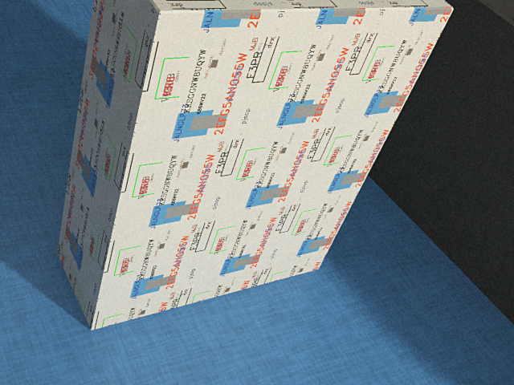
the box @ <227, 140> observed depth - 33.3 centimeters
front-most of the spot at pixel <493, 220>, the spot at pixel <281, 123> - The spot at pixel <281, 123>
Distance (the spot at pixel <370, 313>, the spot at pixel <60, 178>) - 22.8 centimeters
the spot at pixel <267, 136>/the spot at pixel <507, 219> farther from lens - The spot at pixel <507, 219>
